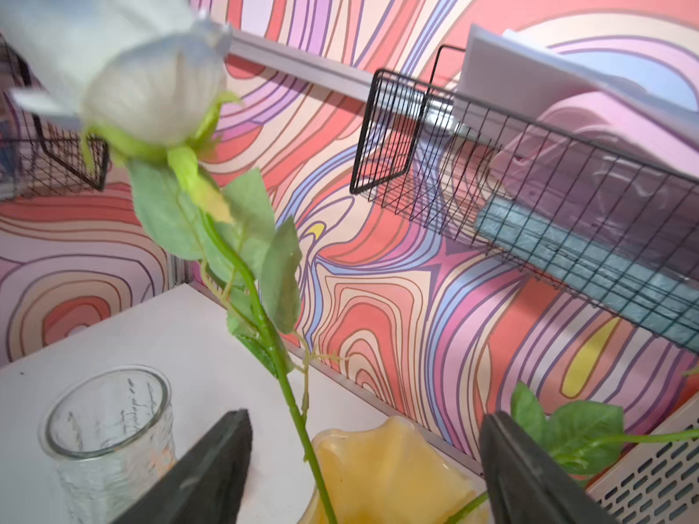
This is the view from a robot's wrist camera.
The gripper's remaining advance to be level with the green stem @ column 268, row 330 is 0.065 m.
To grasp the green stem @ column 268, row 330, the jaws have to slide left.
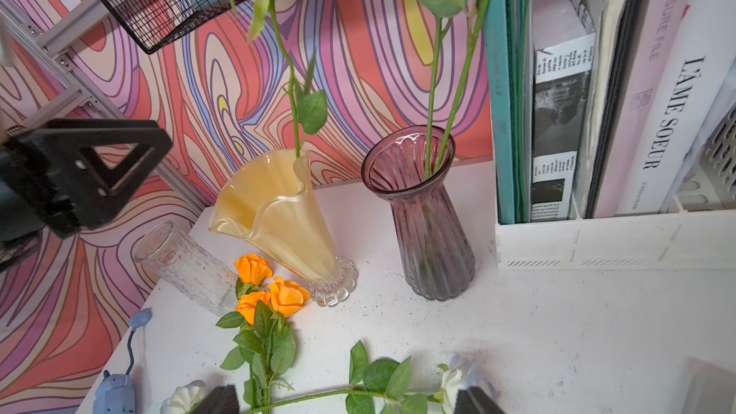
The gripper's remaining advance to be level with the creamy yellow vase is 0.244 m.
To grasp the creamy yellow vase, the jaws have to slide left.
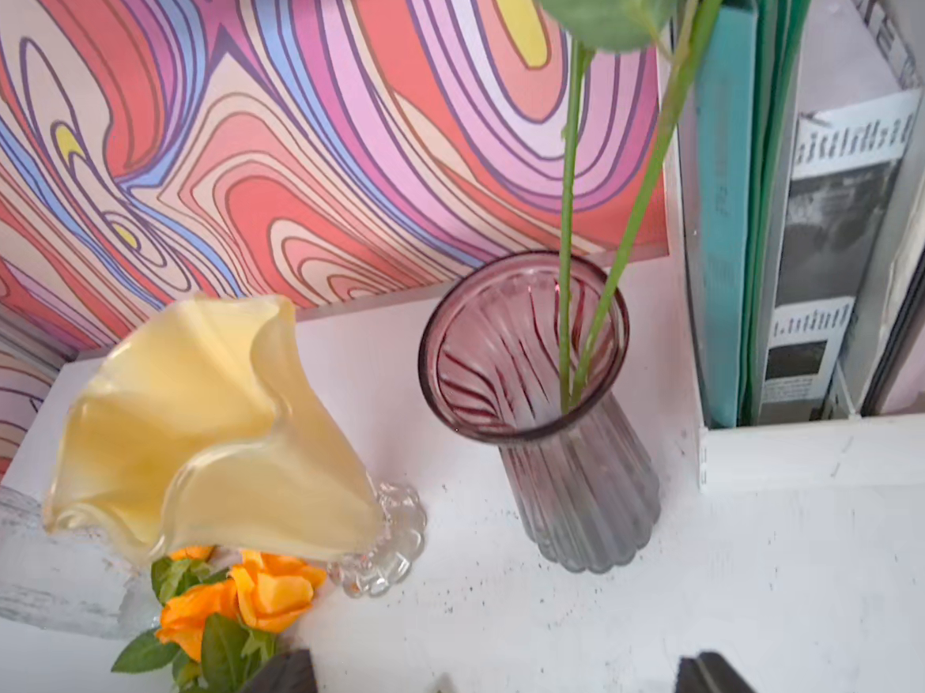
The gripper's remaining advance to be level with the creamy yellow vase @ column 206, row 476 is 0.138 m.
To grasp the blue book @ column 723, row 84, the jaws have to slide right.
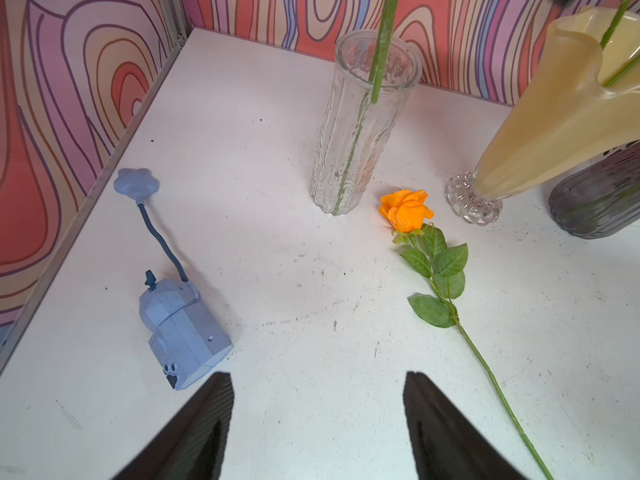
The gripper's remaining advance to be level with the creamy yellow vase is 0.204 m.
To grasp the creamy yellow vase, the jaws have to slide right.
